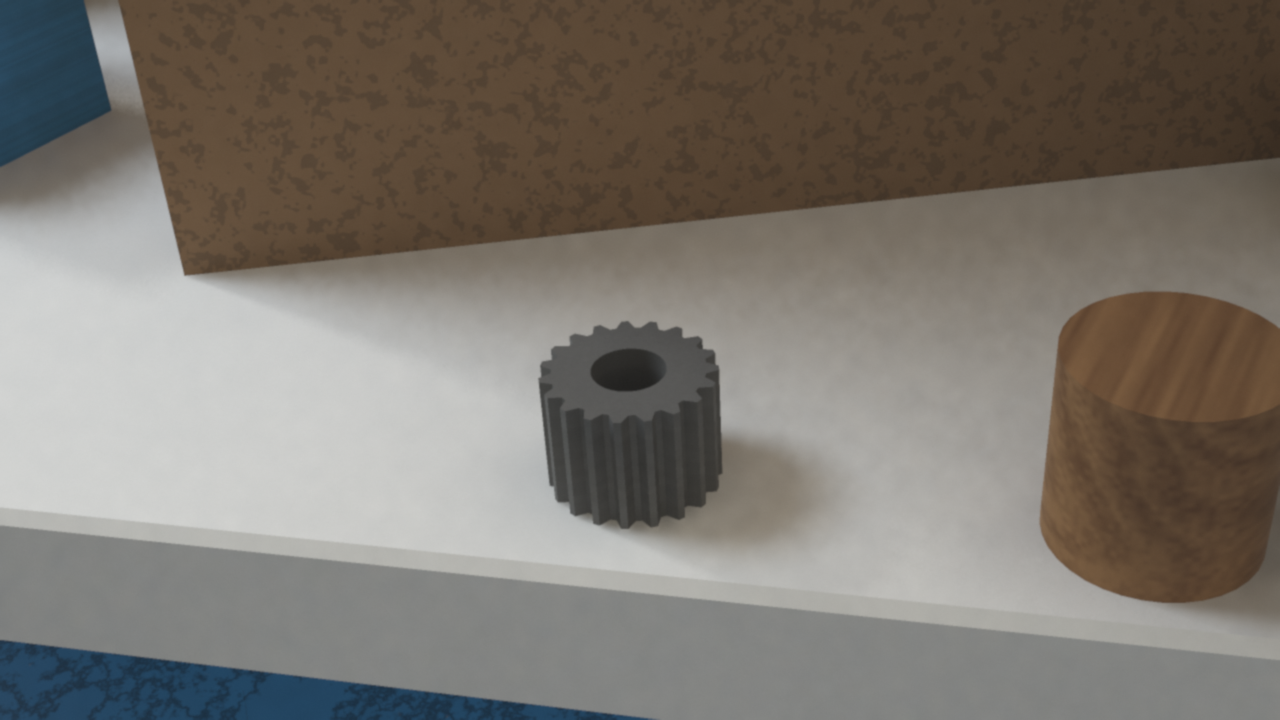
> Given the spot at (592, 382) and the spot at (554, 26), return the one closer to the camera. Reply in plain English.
Comparing the spot at (592, 382) and the spot at (554, 26), the smaller distance from the camera belongs to the spot at (592, 382).
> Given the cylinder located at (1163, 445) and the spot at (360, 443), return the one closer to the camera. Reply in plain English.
Comparing the cylinder located at (1163, 445) and the spot at (360, 443), the smaller distance from the camera belongs to the cylinder located at (1163, 445).
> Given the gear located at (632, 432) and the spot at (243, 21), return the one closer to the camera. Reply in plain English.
Comparing the gear located at (632, 432) and the spot at (243, 21), the smaller distance from the camera belongs to the gear located at (632, 432).
